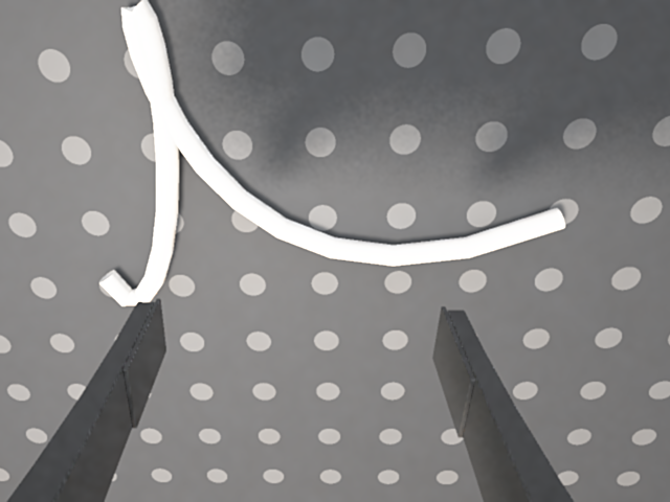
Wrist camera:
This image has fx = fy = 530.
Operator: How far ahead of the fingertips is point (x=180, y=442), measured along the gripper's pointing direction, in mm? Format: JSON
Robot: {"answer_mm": 71}
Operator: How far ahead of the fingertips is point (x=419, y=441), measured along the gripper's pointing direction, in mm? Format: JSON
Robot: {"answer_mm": 68}
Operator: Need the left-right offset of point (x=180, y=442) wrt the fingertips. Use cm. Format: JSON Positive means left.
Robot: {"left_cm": 5.1}
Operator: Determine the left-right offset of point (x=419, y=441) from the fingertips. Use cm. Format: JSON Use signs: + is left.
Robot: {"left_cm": -4.7}
